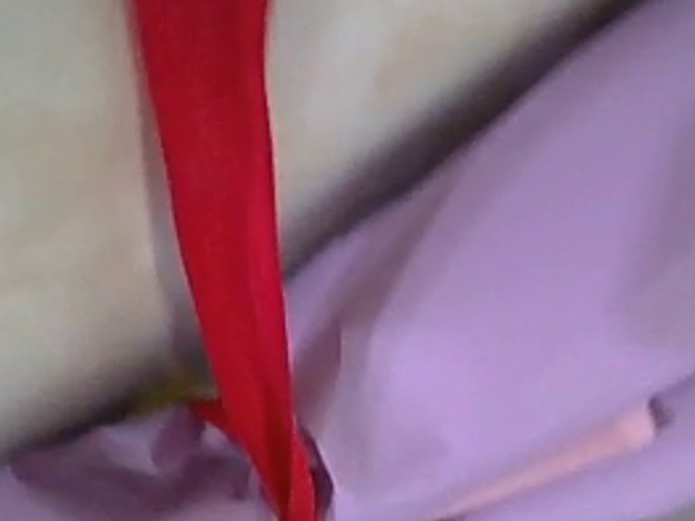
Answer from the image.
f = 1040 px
Between the surface at (11, 323) and the surface at (532, 316), the distance is 8 cm.
Between the surface at (432, 485) and the surface at (265, 157), the distance is 8 cm.
Between the surface at (241, 390) and the surface at (228, 265), the distance is 3 cm.
The depth of the surface at (11, 323) is 15 cm.
The camera sees the surface at (532, 316) at a depth of 17 cm.
The camera is separated from the surface at (228, 265) by 14 cm.
Out of the surface at (265, 157) and the surface at (241, 390), the one further from the camera is the surface at (241, 390).
Looking through the camera, the surface at (83, 289) is about 16 cm away.
